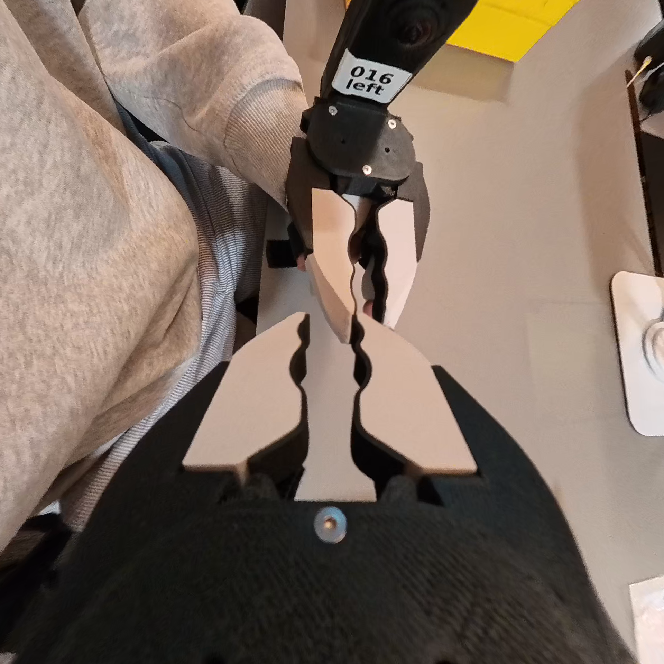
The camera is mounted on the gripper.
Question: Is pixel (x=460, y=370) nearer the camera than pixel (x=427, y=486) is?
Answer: No

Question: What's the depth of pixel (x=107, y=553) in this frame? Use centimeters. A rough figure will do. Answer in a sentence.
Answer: Seen from the camera, pixel (x=107, y=553) lies at a depth of 5 cm.

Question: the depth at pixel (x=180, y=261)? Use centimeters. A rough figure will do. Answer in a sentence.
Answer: As far as I can tell, pixel (x=180, y=261) is 22 cm from the camera.

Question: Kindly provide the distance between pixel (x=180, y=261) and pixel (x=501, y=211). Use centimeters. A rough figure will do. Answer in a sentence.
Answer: A string stretched from pixel (x=180, y=261) to pixel (x=501, y=211) would measure 38 cm.

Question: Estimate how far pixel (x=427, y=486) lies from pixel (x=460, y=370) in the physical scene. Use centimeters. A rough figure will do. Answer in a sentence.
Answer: Going straight from pixel (x=460, y=370) to pixel (x=427, y=486) covers 28 cm.

